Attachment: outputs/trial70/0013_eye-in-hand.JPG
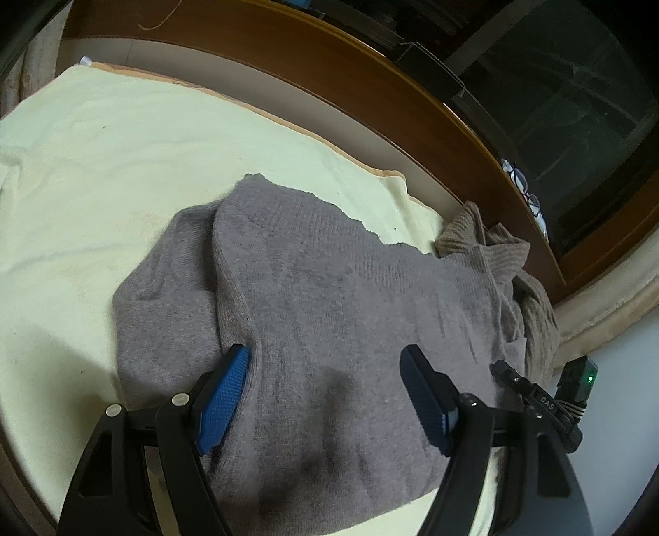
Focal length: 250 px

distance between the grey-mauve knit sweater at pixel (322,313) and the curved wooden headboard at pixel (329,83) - 31.6 centimetres
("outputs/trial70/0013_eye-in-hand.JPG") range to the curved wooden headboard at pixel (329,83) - 28.0 centimetres
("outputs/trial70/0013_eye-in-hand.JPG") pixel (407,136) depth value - 33.4 centimetres
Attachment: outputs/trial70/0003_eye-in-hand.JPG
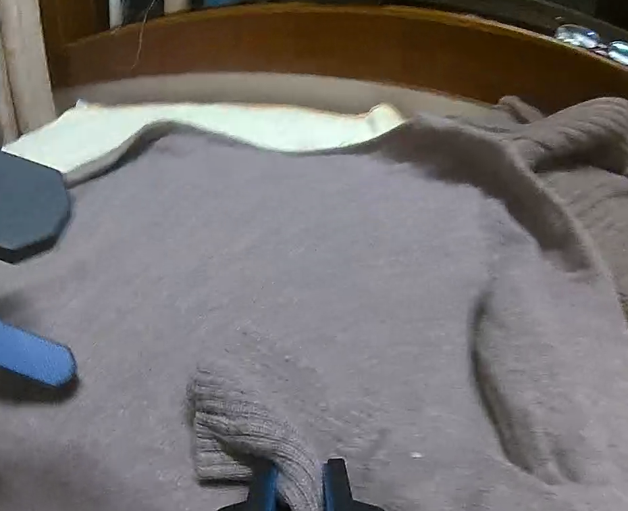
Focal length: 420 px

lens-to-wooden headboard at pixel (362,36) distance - 48.4 centimetres
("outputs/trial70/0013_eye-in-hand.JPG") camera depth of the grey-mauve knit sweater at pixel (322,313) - 17.0 centimetres
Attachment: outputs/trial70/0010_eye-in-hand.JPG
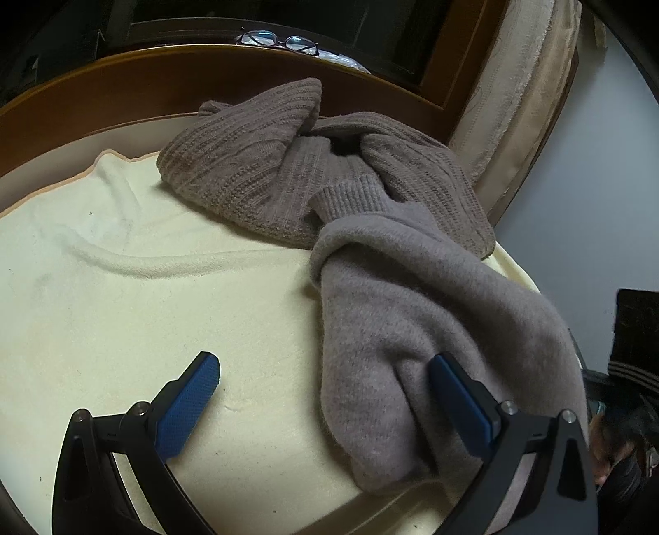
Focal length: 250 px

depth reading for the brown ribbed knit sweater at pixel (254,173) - 18.2 centimetres
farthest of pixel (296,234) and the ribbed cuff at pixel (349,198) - pixel (296,234)
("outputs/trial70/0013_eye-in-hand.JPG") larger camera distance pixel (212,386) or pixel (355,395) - pixel (355,395)
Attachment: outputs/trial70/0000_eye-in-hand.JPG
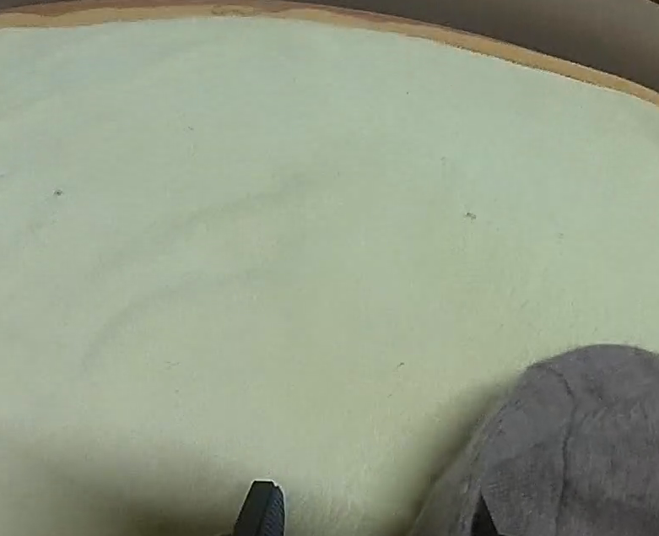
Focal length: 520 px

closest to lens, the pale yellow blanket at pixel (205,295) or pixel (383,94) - the pale yellow blanket at pixel (205,295)
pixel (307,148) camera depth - 19.4 centimetres
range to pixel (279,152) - 19.2 centimetres
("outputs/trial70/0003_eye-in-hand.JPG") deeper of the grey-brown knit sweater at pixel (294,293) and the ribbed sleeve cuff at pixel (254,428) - the grey-brown knit sweater
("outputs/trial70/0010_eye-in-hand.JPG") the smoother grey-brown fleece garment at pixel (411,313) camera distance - 11.0 centimetres
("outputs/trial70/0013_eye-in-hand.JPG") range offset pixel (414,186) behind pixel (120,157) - 24.6 centimetres
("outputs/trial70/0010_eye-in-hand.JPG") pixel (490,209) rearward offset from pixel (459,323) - 46.8 centimetres
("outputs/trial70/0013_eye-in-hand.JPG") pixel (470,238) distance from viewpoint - 36.2 centimetres
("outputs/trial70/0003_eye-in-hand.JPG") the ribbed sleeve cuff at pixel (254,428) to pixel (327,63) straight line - 51.7 centimetres
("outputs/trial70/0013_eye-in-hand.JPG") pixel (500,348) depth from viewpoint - 27.9 centimetres
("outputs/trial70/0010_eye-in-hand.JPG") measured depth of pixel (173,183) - 19.5 centimetres
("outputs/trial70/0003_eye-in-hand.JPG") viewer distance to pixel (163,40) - 61.7 centimetres
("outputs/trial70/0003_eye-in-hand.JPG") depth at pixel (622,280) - 20.7 centimetres
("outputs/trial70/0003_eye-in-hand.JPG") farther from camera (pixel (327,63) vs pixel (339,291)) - pixel (327,63)
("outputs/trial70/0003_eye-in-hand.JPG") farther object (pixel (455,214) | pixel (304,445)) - pixel (455,214)
